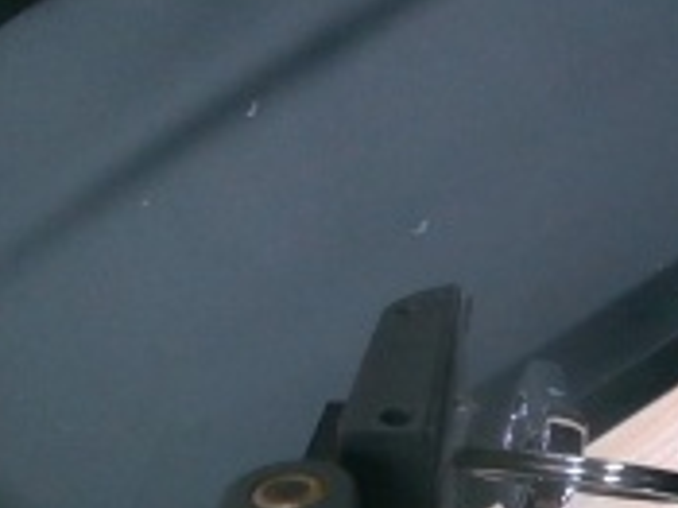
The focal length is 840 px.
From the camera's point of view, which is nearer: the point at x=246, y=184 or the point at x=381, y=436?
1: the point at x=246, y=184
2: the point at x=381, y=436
2
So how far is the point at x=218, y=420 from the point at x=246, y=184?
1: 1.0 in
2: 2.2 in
2
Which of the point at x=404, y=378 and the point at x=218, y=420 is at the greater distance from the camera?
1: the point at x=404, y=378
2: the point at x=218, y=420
2
